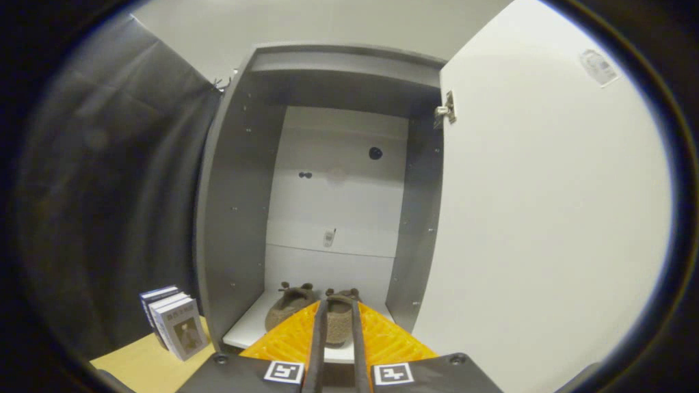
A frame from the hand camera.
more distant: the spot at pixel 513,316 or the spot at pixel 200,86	the spot at pixel 200,86
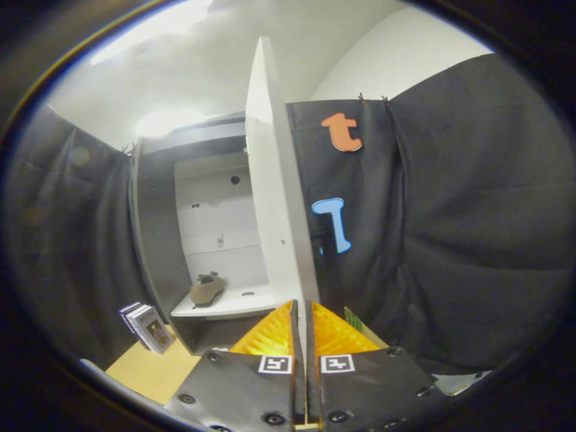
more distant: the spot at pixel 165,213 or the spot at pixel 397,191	the spot at pixel 397,191
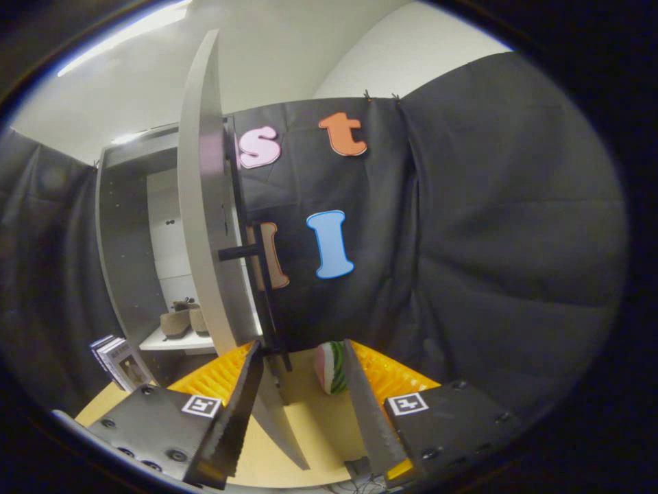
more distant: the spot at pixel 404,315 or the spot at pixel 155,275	the spot at pixel 404,315
